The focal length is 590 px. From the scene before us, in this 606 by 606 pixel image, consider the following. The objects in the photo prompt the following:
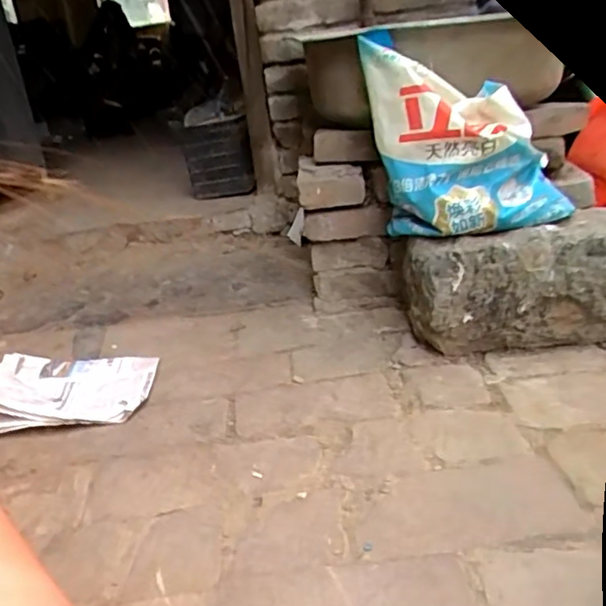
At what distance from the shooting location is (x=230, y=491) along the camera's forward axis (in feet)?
2.25

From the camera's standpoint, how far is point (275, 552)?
59.0 cm

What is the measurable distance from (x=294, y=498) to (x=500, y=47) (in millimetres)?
736

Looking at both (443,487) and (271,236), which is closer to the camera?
(443,487)

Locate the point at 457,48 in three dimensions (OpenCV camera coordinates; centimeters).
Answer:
(23.4, -38.6, 89.3)

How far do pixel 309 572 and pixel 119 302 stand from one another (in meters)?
0.87

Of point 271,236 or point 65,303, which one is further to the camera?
point 271,236

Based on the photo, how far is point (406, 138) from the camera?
0.82 metres

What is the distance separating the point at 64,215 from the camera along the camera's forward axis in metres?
1.71

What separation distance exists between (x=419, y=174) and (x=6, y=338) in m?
0.86

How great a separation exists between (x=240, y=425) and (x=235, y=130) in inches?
36.49

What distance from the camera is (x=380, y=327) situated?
1.01 metres

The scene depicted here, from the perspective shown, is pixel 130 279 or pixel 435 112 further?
pixel 130 279

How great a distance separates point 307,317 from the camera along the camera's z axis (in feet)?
3.60

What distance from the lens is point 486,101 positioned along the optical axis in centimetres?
81.3

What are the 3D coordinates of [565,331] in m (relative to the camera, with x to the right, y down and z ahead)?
(0.382, 0.042, 0.859)

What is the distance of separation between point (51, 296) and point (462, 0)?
107.7 cm

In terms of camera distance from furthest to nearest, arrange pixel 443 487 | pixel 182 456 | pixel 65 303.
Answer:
1. pixel 65 303
2. pixel 182 456
3. pixel 443 487

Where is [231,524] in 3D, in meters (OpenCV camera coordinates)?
(-0.078, 0.240, 0.638)

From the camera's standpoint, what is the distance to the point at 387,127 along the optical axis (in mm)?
876

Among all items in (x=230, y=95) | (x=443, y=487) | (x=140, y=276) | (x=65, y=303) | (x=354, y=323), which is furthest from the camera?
(x=230, y=95)

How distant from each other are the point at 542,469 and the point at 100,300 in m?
1.00

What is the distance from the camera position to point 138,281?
1.41m
